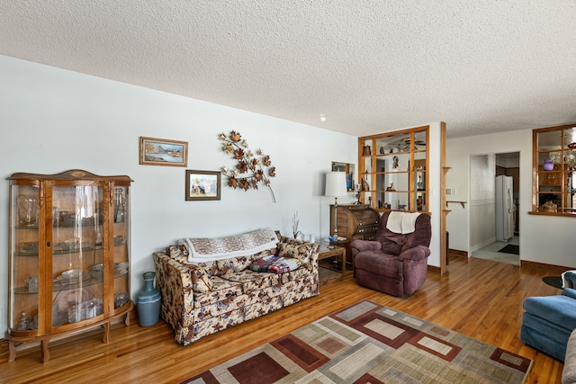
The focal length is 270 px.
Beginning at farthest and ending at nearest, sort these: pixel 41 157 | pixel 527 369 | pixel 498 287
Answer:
pixel 498 287, pixel 41 157, pixel 527 369

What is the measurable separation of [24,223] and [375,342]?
3.09 metres

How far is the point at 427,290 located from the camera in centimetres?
353

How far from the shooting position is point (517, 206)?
7.51 metres

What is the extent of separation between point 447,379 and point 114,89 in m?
3.81

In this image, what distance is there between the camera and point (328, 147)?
4832 millimetres

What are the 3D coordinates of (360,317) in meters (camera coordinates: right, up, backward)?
(0.76, -1.31, -2.78)

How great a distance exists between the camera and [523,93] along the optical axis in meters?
2.97

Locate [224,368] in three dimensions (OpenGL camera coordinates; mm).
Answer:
(-476, -1323, -1990)

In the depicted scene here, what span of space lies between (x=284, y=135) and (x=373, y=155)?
2.01 meters

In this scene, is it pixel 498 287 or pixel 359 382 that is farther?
pixel 498 287

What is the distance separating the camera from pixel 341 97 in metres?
3.12

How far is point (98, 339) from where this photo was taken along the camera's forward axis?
2387mm

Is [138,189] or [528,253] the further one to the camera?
[528,253]

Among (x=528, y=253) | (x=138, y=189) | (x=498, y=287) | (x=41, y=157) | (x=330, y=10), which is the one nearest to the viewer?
(x=330, y=10)

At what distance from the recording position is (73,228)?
228 centimetres

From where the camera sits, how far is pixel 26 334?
2037 mm

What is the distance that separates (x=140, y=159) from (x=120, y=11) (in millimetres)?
1511

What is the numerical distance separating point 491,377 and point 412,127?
11.9 ft

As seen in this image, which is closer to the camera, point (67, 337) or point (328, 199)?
point (67, 337)

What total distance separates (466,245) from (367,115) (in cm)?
357

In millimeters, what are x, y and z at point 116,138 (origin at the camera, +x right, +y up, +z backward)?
(-1737, 547, -2689)

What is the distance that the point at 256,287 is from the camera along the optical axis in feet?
8.92
